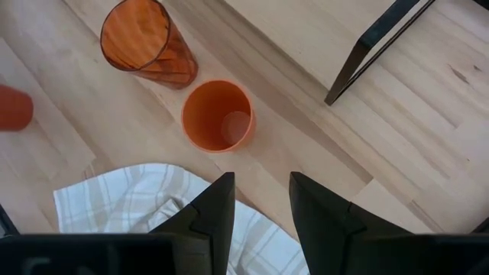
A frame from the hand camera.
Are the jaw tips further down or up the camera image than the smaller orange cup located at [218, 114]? Down.
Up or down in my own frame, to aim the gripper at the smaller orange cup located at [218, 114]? Down.
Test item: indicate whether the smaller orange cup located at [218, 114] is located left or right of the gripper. left
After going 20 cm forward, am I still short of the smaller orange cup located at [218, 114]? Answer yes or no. Yes.
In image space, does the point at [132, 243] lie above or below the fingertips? Below.
